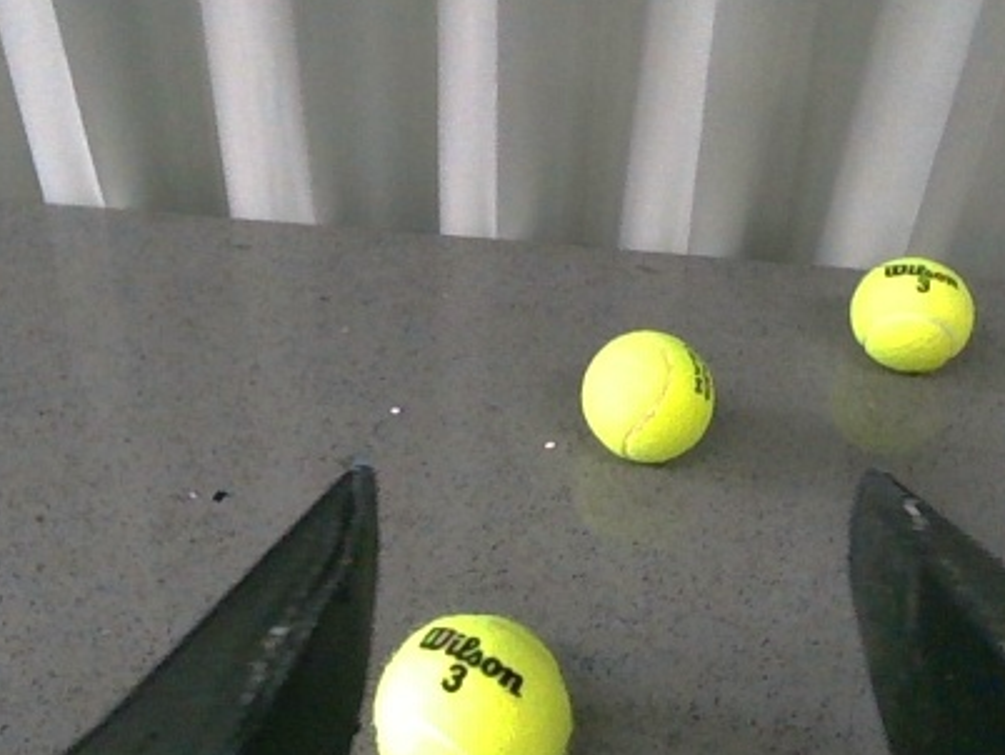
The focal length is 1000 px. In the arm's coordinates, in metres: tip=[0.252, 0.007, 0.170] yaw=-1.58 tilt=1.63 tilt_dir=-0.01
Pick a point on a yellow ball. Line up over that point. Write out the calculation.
Yellow ball: at (471, 703)
Going straight down, the gripper lands: below the image
Gap right in the image ≈ -0.016 m
Gap up in the image ≈ 0.150 m
Image right, in the arm's axes = (cos(yaw), sin(yaw)) = (cos(-1.58), sin(-1.58)) = (-0.009, -1.000)
Image up, in the arm's axes = (-sin(yaw), cos(yaw)) = (1.000, -0.009)
Move = gap right × image right + gap up × image up = -0.016 × (-0.009, -1.000) + 0.150 × (1.000, -0.009) = (0.150, 0.015) m
Target = tip + move = (0.252, 0.007) + (0.150, 0.015) = (0.402, 0.022) m
Distance to move = √(0.150² + 0.015²) = 0.151 m
Lined up already (within 0.02 m)? 0.151 ≥ 0.02, so no
